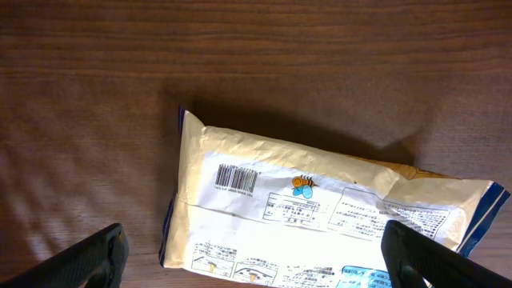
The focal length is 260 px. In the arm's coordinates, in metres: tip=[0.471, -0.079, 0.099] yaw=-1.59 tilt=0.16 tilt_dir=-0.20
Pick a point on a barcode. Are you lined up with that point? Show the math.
Barcode: pixel (235, 177)
Spot straight below the gripper: (252, 165)
Offset right in the image ≈ -0.011 m
Offset up in the image ≈ -0.008 m
Image right, in the arm's axes = (cos(yaw), sin(yaw)) = (cos(-1.59), sin(-1.59)) = (-0.019, -1.000)
Image up, in the arm's axes = (-sin(yaw), cos(yaw)) = (1.000, -0.019)
Move = offset right × image right + offset up × image up = -0.011 × (-0.019, -1.000) + (-0.008) × (1.000, -0.019) = (-0.008, 0.011) m
Goal = tip + move = (0.471, -0.079) + (-0.008, 0.011) = (0.463, -0.068) m
Distance to move = √((-0.008)² + 0.011²) = 0.014 m
Lined up (within 0.02 m)? 0.014 < 0.02, so yes
